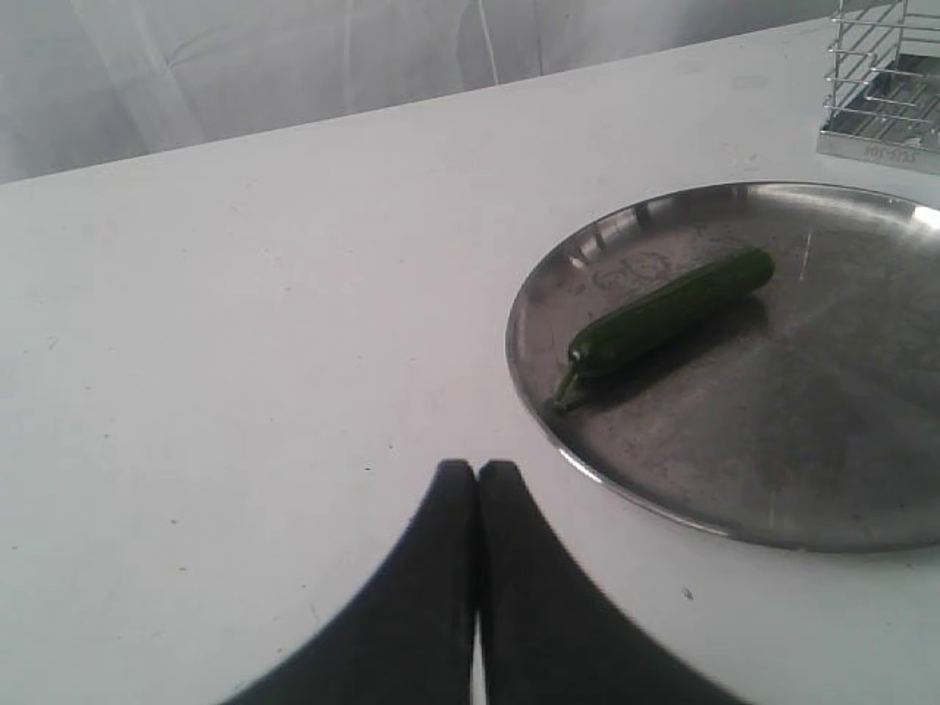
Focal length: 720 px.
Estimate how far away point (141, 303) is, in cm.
42.7
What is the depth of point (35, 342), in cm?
40.9
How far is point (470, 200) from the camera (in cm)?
47.0
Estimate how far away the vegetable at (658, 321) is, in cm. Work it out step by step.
Real size ≈ 2.1 cm
Edges: (644, 296), (668, 338)
Size in pixels = √((668 − 644)² + (338 − 296)²) = 48 px
Depth = focal length × real size / size in pixels = 720 × 2.1 / 48 = 31.5 cm
